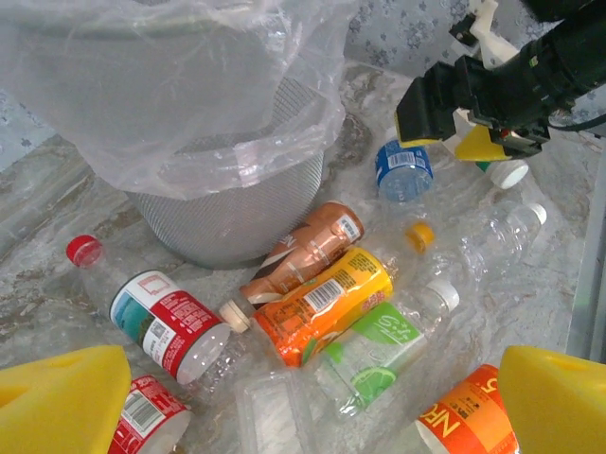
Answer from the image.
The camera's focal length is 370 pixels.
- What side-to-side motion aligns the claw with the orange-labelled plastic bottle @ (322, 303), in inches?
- 0.4 in right
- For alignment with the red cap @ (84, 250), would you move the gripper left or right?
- Left
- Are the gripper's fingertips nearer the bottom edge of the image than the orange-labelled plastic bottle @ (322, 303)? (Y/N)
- Y
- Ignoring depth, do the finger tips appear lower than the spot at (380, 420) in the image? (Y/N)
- N
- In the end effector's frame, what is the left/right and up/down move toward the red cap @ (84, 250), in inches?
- 9.3 in left / 4.5 in down
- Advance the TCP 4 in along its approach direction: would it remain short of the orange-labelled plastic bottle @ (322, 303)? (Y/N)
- Y
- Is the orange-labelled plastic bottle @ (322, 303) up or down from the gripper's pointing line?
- Down
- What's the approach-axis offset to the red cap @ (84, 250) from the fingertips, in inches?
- 10.4 in
